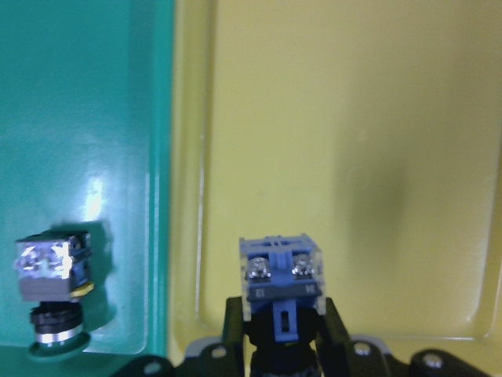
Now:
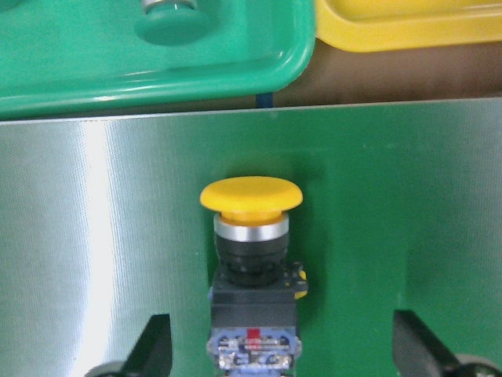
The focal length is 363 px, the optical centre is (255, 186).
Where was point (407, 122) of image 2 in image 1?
out of view
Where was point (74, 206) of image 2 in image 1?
out of view
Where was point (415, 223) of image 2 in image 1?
out of view
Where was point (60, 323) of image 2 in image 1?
out of view
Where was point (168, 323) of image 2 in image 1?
on the gripper
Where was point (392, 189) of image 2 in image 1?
out of view
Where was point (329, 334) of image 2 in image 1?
out of view
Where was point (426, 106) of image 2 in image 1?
out of view
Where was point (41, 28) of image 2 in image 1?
out of view
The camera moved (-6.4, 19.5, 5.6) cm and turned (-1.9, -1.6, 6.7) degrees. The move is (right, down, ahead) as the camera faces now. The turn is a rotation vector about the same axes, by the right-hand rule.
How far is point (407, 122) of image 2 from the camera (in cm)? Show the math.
Match in image 1: out of view, so can't triangulate
Estimated depth ≈ 15.6 cm
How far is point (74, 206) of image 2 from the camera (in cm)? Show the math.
Match in image 1: out of view, so can't triangulate
Estimated depth ≈ 16.7 cm
